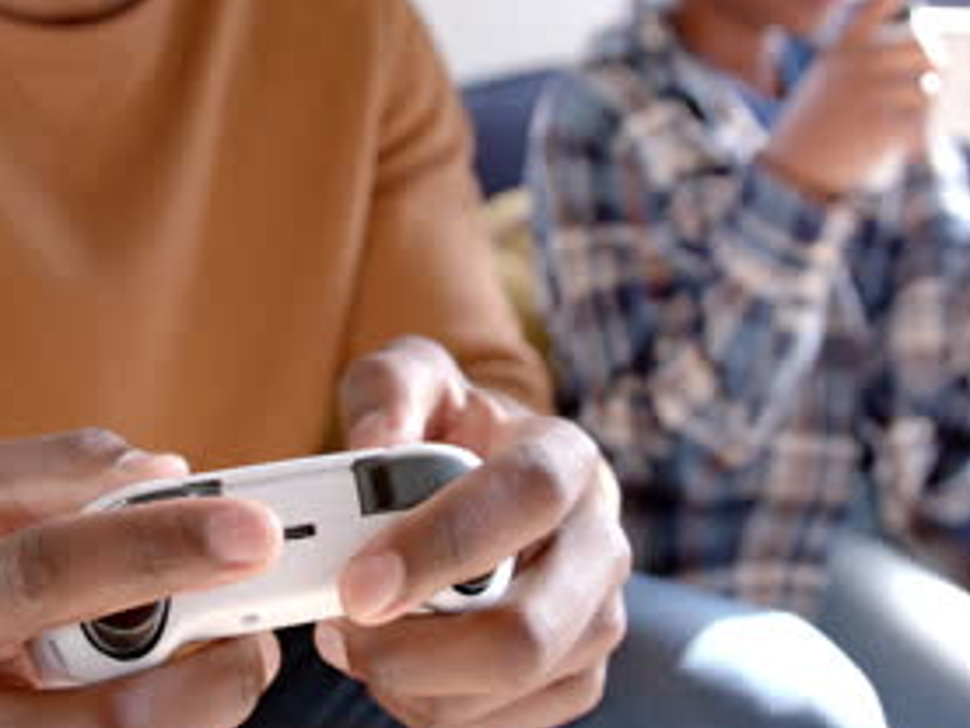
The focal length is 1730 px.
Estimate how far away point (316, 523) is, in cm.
51.8
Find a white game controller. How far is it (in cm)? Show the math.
Location: (295, 579)
Edge pixels: (33, 659), (477, 463)
Size in the image = √((477 − 33)² + (659 − 463)²) = 485 px
True size ≈ 14.5 cm
Depth = focal length × true size / size in the image = 1730 × 14.5 / 485 = 51.7 cm
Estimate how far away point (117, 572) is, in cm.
48.1
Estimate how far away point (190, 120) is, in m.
0.772
